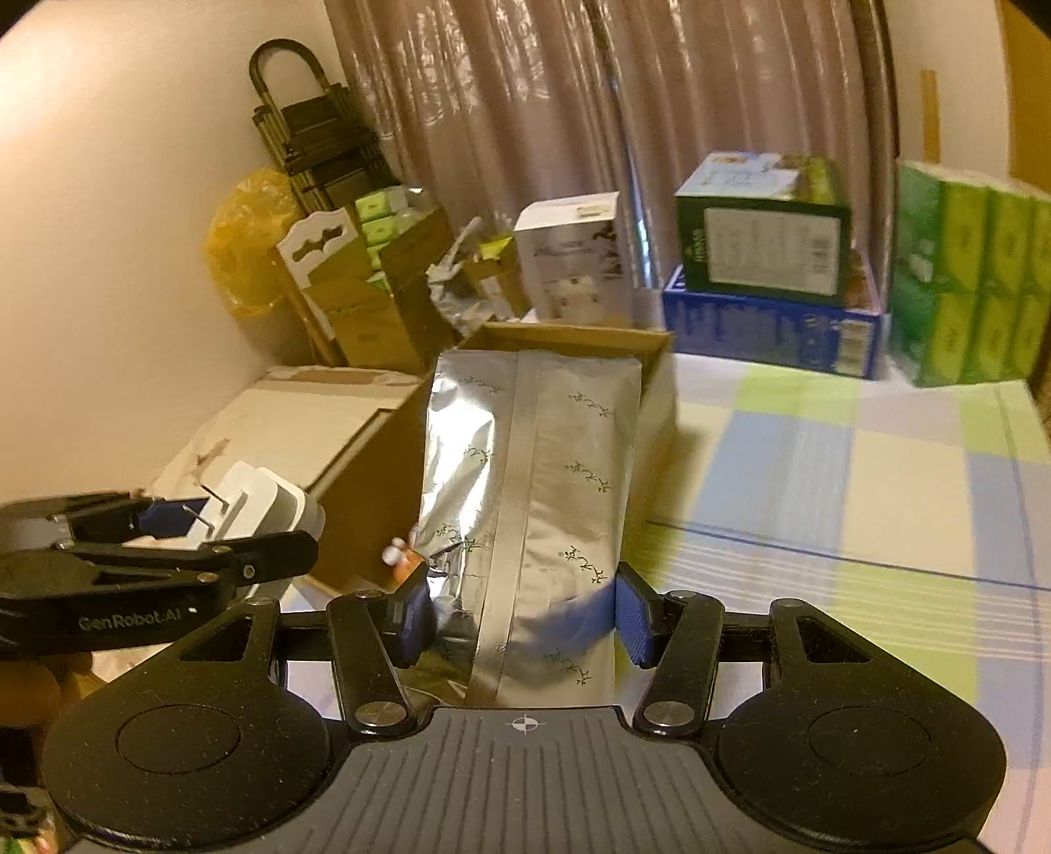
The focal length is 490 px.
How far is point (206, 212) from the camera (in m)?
1.22
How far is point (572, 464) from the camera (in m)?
0.14
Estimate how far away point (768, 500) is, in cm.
41.2
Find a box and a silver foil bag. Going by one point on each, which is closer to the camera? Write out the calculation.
Box: at (764, 223), depth ≈ 43.2 cm
Silver foil bag: at (531, 434), depth ≈ 14.1 cm
Depths: 14.1 < 43.2
Answer: silver foil bag
